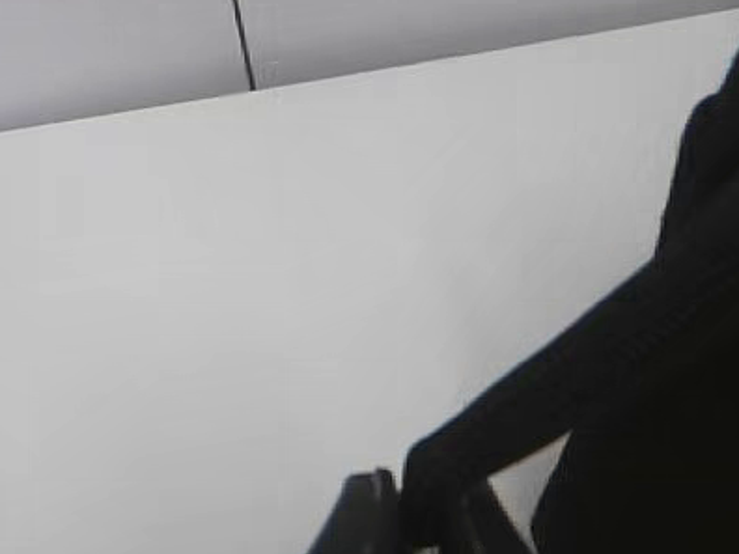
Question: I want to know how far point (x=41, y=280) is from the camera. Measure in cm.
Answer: Somewhere near 46.1cm.

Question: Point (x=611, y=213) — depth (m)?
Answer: Close to 0.477m.

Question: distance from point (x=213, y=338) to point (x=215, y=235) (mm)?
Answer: ~72mm

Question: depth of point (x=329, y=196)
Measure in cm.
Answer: The depth is 50.0cm.

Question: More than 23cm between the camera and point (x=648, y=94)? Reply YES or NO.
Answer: YES

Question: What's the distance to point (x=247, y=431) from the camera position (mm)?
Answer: The camera is 391mm from point (x=247, y=431).

